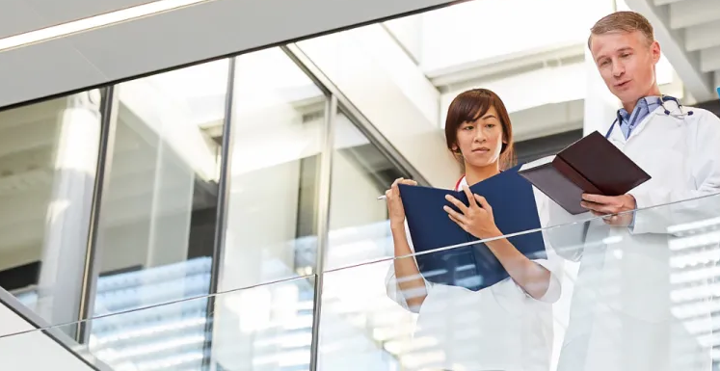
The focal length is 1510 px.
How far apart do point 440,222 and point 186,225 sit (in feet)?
16.6

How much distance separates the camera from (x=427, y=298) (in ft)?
13.7

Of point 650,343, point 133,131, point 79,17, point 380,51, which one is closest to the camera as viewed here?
point 650,343

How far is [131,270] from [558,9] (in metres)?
4.00

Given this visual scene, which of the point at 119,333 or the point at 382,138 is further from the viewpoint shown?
the point at 382,138

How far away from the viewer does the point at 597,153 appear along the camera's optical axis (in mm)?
3786

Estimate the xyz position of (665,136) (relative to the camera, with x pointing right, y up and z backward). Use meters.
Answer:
(0.83, 0.13, -4.07)

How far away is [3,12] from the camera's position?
550cm

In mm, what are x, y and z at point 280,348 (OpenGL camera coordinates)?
(-225, -467, -4386)

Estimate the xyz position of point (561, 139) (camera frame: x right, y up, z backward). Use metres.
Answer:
(1.55, 0.35, -11.53)

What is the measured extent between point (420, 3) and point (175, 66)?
1028 millimetres

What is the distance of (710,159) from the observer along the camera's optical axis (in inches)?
157

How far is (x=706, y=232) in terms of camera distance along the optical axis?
12.8 ft

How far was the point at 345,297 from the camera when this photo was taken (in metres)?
4.31

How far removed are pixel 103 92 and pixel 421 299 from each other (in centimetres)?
487

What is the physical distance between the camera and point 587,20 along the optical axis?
10792 mm

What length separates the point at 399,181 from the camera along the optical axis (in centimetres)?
430

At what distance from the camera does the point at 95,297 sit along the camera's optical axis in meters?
8.43

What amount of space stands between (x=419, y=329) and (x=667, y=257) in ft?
2.39

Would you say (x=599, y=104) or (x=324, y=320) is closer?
(x=324, y=320)

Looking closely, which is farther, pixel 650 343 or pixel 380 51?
pixel 380 51

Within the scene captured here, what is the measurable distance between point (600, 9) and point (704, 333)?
6.93 m

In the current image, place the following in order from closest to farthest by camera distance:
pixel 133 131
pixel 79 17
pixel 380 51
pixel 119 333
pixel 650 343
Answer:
1. pixel 650 343
2. pixel 119 333
3. pixel 79 17
4. pixel 133 131
5. pixel 380 51
